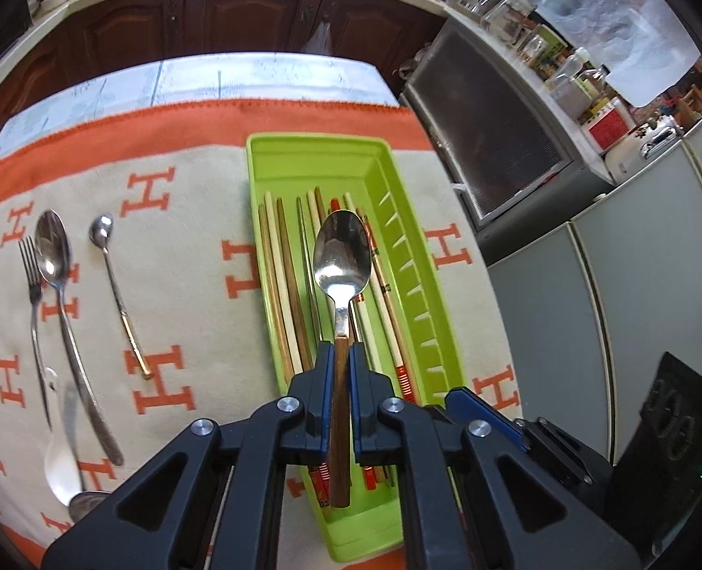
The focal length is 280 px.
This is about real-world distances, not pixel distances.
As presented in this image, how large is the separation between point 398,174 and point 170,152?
195mm

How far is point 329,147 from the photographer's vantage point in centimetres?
19.9

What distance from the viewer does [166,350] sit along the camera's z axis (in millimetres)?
148

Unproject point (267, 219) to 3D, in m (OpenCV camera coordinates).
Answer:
(-0.061, -0.048, 0.195)

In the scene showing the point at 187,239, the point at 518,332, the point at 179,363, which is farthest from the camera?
the point at 518,332

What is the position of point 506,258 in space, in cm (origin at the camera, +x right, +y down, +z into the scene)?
(35.9, -5.7, 57.8)

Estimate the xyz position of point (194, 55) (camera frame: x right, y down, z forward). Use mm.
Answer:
(-408, -599, 464)

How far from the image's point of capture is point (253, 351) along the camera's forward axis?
16.9 centimetres

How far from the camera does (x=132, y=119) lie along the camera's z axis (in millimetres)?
180

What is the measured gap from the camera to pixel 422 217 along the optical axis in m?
0.252

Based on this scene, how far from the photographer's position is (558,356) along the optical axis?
1.483ft

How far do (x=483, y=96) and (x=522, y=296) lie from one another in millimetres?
479

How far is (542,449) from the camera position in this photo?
0.336 ft

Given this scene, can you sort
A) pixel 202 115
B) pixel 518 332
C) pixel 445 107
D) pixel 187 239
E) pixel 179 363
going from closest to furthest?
pixel 179 363, pixel 187 239, pixel 202 115, pixel 518 332, pixel 445 107

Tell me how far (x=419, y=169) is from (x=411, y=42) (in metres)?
0.705

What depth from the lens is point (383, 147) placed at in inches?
8.22

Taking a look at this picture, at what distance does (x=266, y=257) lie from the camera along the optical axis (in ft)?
0.605

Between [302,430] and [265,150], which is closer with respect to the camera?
[302,430]

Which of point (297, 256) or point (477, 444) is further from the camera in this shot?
point (297, 256)

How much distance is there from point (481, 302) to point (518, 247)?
46.7 cm

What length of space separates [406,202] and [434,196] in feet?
0.276

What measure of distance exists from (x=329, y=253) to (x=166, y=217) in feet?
0.451

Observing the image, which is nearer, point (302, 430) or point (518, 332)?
point (302, 430)
